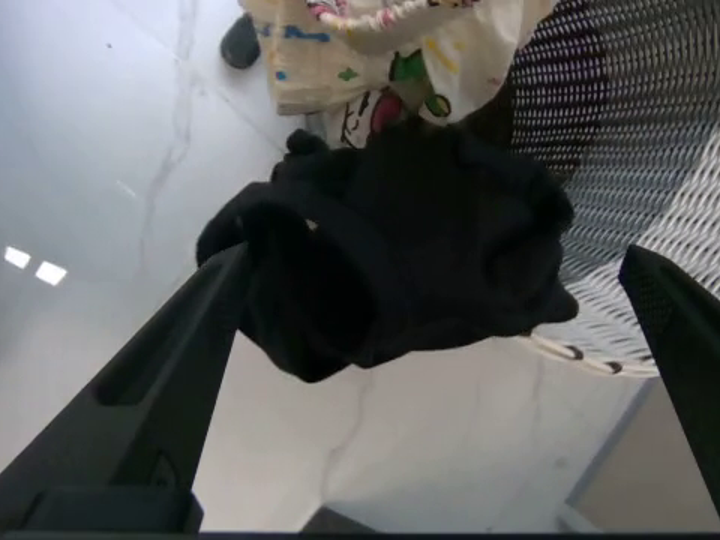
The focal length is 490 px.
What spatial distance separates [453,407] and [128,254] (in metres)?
0.602

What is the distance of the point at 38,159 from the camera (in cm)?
55.2

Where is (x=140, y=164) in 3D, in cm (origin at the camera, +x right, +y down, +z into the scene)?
(-25.8, -12.5, 59.1)

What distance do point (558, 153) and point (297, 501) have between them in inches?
26.95

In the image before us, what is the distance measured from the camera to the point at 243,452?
2.447 feet

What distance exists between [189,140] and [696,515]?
1.166 meters

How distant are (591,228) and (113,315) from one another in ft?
1.924

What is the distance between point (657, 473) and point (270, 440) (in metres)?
0.866

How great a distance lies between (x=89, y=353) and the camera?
625mm

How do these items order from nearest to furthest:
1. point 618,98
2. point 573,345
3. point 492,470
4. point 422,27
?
point 422,27, point 573,345, point 618,98, point 492,470

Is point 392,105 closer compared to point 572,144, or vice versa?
point 392,105

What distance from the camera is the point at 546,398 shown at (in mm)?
992

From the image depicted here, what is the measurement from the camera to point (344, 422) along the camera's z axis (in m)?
0.804

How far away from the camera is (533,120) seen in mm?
700

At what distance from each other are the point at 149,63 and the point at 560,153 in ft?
1.756

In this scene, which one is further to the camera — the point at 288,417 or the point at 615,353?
the point at 288,417

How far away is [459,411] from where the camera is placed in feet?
2.961

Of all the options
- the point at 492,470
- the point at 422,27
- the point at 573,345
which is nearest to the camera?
the point at 422,27

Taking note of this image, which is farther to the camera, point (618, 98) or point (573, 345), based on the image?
point (618, 98)

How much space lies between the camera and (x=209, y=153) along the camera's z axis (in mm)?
617

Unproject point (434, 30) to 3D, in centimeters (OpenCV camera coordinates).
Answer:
(2.7, -8.7, 17.4)

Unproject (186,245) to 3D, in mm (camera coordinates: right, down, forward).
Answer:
(-219, -32, 636)

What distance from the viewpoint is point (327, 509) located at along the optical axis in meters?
0.838
